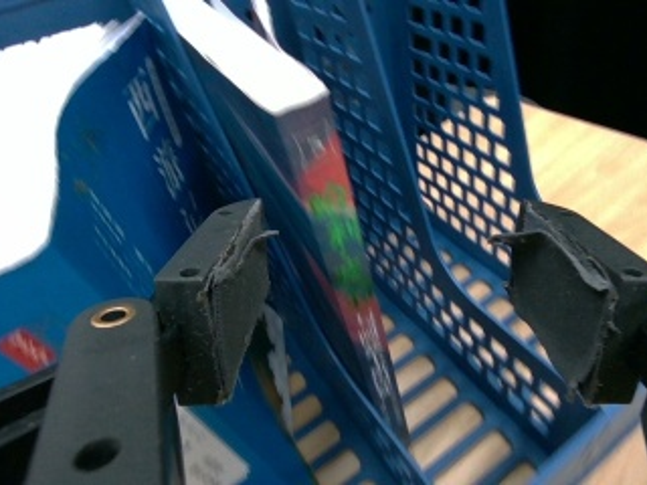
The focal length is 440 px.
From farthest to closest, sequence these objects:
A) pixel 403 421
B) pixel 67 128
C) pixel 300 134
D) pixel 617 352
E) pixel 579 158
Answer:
pixel 579 158 > pixel 403 421 > pixel 67 128 > pixel 300 134 > pixel 617 352

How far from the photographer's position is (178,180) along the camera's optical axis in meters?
0.232

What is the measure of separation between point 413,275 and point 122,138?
19.5 centimetres

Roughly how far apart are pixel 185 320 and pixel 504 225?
11.39 inches

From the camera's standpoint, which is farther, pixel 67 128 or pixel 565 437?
pixel 565 437

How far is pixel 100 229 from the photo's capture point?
0.124 metres

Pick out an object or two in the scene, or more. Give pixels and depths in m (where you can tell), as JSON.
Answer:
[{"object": "perforated divider", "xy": [459, 172]}, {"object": "thin book", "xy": [324, 182], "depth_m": 0.129}]

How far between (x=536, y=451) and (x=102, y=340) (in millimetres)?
271

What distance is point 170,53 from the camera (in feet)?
0.641

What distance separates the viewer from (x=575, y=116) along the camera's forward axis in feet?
3.848

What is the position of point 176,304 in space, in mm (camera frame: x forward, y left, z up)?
(77, 25, -11)

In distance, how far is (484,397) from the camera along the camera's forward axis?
0.284 m

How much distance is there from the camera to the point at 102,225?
128 millimetres

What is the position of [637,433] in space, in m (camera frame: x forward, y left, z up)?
(0.251, -0.193, -0.117)

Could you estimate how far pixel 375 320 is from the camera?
178 millimetres

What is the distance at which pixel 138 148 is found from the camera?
0.192 m

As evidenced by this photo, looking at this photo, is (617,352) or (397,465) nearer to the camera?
(617,352)

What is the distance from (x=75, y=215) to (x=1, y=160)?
29 mm
